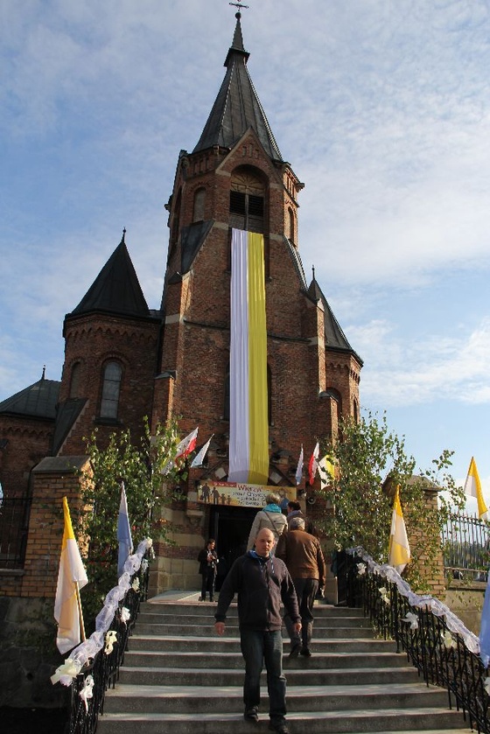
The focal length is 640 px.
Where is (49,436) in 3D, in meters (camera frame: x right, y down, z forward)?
(-7.99, 2.86, 26.22)

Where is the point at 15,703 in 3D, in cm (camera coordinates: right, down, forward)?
(-333, 488, 929)

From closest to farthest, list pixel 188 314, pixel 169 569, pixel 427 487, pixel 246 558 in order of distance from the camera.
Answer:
pixel 246 558 < pixel 427 487 < pixel 169 569 < pixel 188 314

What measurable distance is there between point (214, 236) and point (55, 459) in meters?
13.5

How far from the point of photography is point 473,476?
39.2 feet

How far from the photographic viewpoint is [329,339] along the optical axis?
86.7 feet

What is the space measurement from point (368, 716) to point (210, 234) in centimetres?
1820

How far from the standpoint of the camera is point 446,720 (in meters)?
6.72

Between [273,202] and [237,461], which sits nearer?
[237,461]

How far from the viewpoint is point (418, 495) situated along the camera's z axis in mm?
11547

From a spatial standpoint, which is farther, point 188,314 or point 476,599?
point 188,314

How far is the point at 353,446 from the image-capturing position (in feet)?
43.1

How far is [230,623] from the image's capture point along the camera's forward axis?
9.70 meters

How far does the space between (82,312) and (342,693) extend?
18.1 meters

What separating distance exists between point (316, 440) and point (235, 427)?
2.66 m

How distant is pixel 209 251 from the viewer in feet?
72.6

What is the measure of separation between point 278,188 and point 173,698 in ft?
68.6

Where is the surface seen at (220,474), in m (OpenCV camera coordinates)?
(-0.70, 3.13, 18.64)

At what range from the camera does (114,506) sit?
10297mm

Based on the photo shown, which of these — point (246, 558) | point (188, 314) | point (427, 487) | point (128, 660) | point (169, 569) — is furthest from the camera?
point (188, 314)

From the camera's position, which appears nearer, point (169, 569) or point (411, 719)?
point (411, 719)

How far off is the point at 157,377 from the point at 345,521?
8.73 m

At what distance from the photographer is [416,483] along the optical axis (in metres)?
11.8
